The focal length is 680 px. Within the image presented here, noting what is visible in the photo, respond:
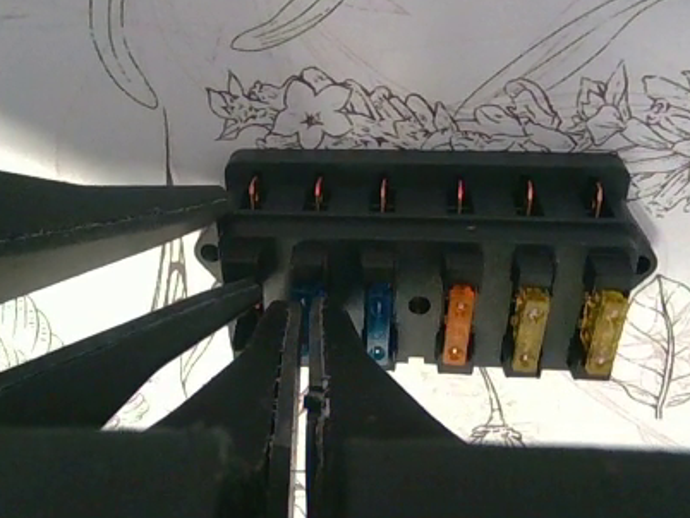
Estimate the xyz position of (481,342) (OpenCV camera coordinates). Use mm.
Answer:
(33, 20, 166)

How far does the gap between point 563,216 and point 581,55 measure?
0.035 m

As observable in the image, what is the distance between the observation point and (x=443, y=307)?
6.12 inches

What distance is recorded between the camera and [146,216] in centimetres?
12.6

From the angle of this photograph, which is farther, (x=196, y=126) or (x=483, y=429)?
(x=483, y=429)

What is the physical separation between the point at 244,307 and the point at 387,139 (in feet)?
0.175

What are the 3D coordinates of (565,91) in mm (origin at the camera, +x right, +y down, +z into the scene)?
(49, -38, 152)

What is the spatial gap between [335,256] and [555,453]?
0.386 feet

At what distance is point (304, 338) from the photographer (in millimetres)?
122

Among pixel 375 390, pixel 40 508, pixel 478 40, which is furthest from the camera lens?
pixel 478 40

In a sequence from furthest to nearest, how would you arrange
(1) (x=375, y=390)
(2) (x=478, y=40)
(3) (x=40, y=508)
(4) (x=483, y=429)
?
(4) (x=483, y=429), (2) (x=478, y=40), (1) (x=375, y=390), (3) (x=40, y=508)

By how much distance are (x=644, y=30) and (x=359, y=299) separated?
0.278ft

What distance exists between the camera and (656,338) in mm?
188

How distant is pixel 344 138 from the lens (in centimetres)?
16.2

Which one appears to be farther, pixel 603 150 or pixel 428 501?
pixel 603 150

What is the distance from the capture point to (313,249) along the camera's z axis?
14.8cm

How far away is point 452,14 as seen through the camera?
145 mm

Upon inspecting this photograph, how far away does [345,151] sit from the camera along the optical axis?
16.2 cm

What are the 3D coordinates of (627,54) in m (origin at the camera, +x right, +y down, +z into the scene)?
(0.061, -0.045, 0.147)

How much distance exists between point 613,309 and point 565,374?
5.3 centimetres

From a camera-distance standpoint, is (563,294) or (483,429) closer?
(563,294)

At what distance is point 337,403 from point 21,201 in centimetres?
6.0

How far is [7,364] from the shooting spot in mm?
213
